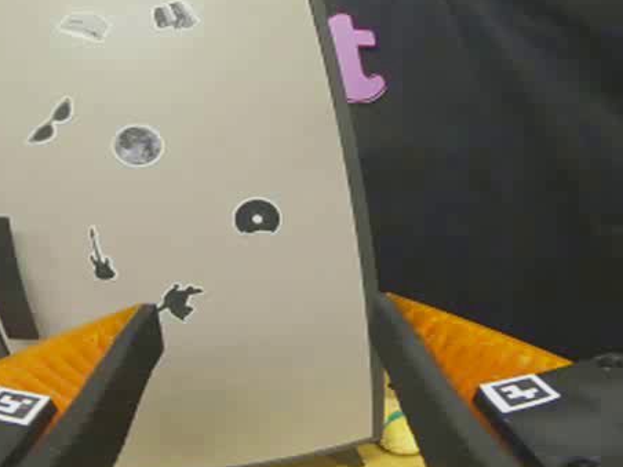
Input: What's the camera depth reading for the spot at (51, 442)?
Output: In this image, the depth of the spot at (51, 442) is roughly 2.8 in.
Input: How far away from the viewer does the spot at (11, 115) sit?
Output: The depth at the spot at (11, 115) is 13.3 in.
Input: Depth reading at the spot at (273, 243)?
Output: The spot at (273, 243) lies at roughly 17.3 in from the camera.
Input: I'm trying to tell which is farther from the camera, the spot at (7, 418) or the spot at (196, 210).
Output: Comparing the spot at (7, 418) with the spot at (196, 210), the object at greater depth is the spot at (196, 210).
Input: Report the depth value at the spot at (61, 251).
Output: Along the camera's viewing axis, the spot at (61, 251) is 14.4 in out.
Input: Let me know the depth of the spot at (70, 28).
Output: The spot at (70, 28) has a depth from the camera of 14.0 in.
